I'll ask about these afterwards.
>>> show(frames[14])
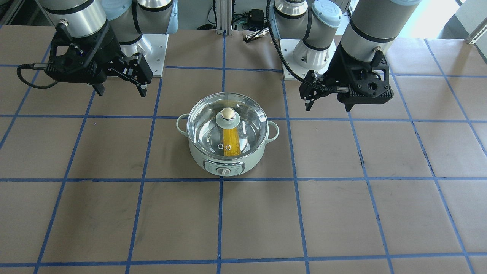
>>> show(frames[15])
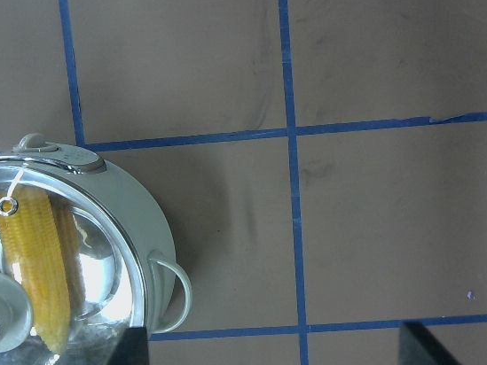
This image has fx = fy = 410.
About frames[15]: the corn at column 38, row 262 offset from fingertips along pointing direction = 238 millimetres
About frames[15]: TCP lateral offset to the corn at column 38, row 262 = Left: 209 millimetres
